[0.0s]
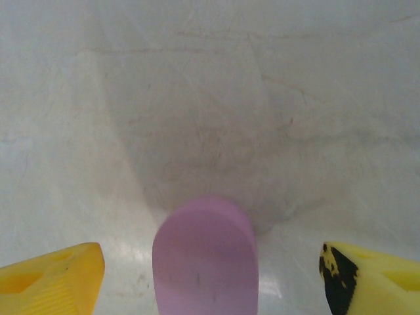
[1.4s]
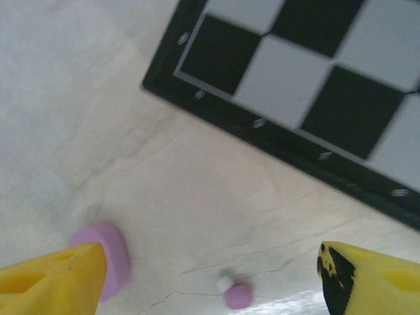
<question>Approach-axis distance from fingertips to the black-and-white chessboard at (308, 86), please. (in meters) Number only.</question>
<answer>0.075</answer>
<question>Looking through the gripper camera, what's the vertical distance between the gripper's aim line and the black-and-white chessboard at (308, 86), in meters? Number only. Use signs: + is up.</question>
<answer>0.046</answer>
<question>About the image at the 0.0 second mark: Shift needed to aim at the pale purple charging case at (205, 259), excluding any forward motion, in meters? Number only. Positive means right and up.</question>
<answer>(-0.002, -0.001)</answer>
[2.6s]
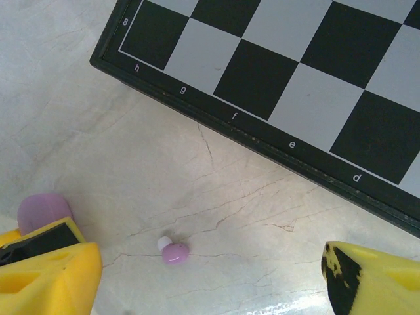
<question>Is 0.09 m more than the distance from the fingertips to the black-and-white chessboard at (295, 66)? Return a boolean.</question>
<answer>False</answer>
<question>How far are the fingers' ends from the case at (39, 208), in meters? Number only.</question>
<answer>0.198</answer>
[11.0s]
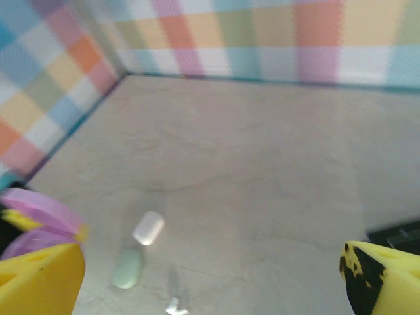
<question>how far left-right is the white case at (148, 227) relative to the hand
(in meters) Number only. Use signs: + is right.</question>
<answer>-0.106</answer>
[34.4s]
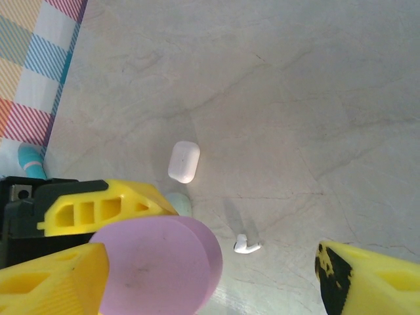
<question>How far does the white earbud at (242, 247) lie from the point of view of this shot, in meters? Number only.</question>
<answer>0.306</answer>
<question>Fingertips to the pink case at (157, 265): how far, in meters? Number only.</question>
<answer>0.025</answer>
